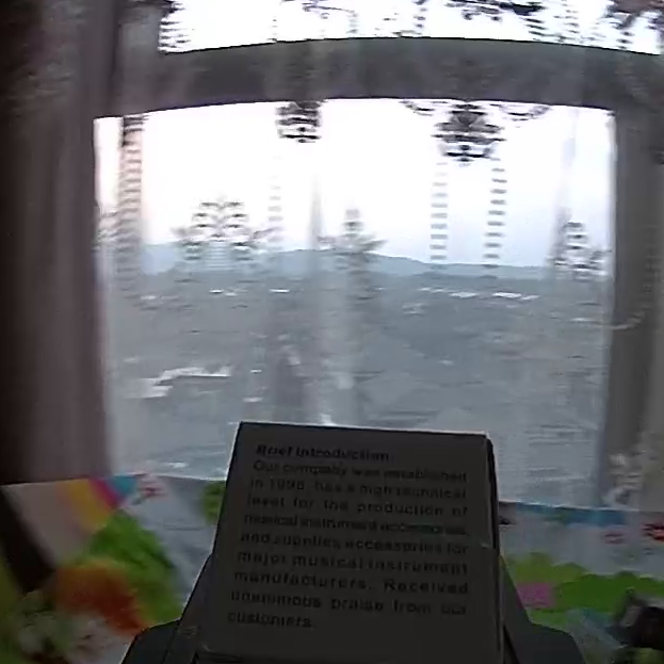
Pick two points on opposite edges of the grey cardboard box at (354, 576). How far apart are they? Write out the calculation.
True span ~ 4.3 cm
Edge pixels: (202, 568), (501, 584)
Apparent span = sqrt((501 - 202)**2 + (584 - 568)**2) = 299 px
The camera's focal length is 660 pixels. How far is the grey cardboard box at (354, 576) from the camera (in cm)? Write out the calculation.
Depth = focal length * true span / apparent span = 660 * 4.3 / 299 = 9.5 cm
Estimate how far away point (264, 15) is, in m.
0.678
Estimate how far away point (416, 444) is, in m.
0.102
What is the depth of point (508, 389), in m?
0.739
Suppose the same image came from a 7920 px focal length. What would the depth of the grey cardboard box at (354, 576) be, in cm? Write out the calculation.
Depth = focal length * true span / apparent span = 7920 * 4.3 / 299 = 113.9 cm
